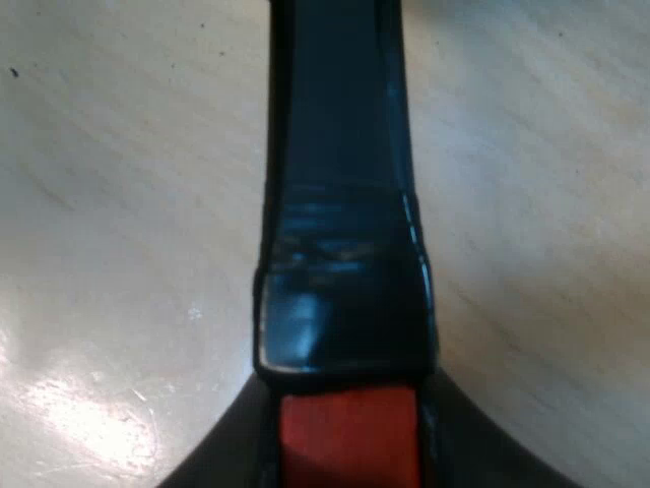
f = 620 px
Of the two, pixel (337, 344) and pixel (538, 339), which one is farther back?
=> pixel (538, 339)
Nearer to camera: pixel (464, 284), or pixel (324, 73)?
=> pixel (324, 73)
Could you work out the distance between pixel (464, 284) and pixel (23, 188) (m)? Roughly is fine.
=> 0.15
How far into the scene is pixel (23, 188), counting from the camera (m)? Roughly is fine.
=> 0.21
